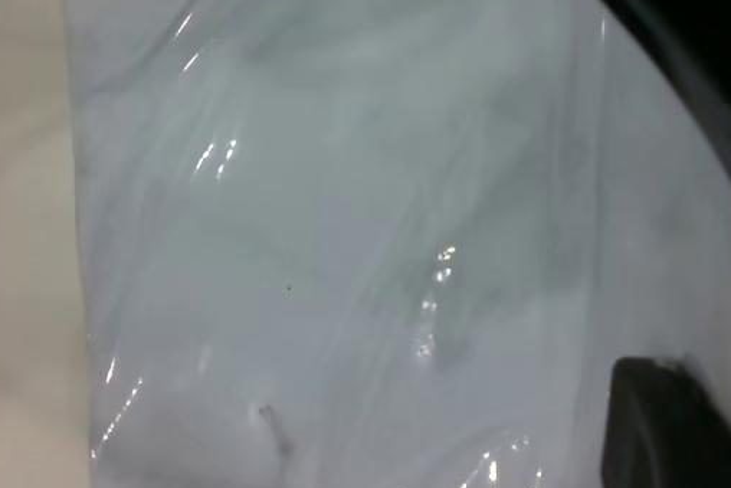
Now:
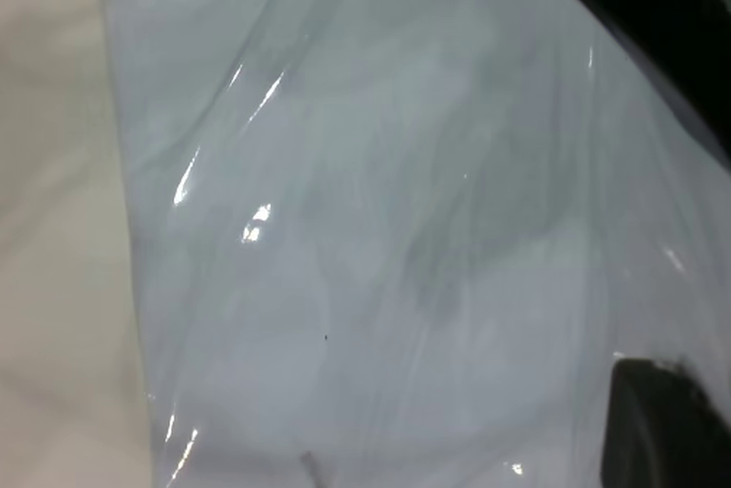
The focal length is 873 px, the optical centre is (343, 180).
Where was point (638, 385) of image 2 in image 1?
on the gripper
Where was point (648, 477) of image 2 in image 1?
on the gripper
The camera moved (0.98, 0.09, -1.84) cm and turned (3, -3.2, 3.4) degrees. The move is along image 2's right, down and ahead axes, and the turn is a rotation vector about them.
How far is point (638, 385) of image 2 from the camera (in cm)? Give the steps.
In image 1: it moves with the camera, so can't triangulate
Depth by eye ≈ 11.4 cm
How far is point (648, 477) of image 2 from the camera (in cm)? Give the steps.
In image 1: it moves with the camera, so can't triangulate
Depth by eye ≈ 9.4 cm
